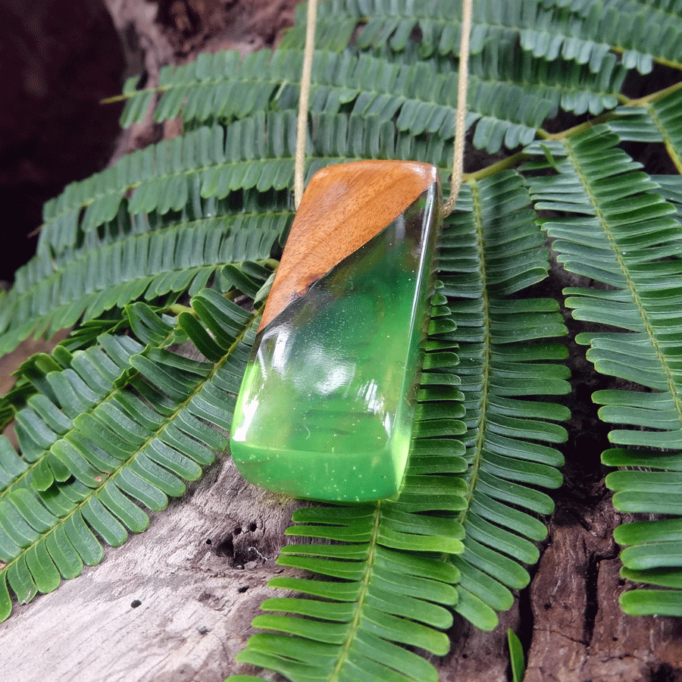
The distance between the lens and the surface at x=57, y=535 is 11.7 cm.
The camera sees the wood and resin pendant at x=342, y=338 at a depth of 11.2 cm.
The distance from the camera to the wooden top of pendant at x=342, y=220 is 12.1 cm.
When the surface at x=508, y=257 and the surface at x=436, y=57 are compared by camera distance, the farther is the surface at x=436, y=57.
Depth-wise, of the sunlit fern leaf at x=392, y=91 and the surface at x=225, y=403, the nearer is the surface at x=225, y=403.
